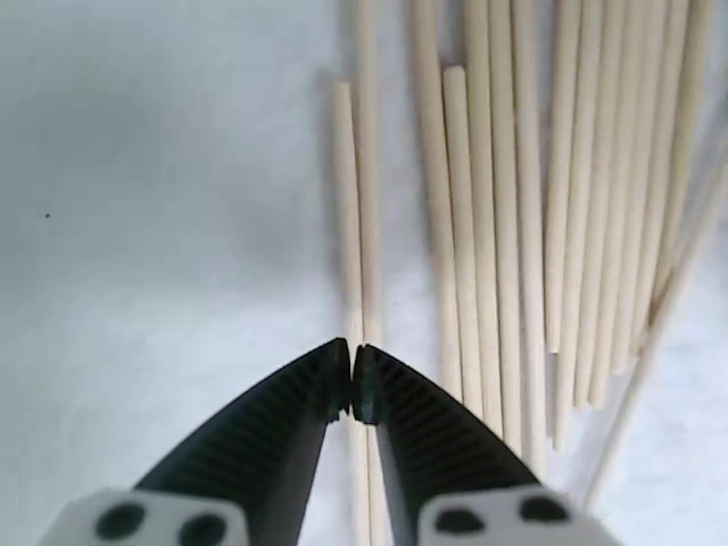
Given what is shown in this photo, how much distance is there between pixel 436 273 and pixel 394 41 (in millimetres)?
65

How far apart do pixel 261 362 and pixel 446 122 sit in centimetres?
8.7

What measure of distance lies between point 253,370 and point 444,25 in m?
0.109

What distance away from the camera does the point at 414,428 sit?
9.8 cm

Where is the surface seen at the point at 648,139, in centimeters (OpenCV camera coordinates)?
(8.1, -4.0, 15.2)

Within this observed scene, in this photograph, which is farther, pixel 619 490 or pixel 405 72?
pixel 619 490

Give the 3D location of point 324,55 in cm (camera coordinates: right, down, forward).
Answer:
(-1.3, -5.6, 13.2)

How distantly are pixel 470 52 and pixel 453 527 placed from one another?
0.376ft

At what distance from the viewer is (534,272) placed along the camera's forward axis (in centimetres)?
15.6

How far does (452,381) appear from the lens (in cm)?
16.3

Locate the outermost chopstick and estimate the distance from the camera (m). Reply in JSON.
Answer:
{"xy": [347, 228], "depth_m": 0.144}

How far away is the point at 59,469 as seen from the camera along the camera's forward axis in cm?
14.9

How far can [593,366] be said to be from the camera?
172 millimetres

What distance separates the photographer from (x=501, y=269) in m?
0.154

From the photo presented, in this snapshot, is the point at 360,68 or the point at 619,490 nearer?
the point at 360,68

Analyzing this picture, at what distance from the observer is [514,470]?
86 mm

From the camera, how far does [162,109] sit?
0.129 m
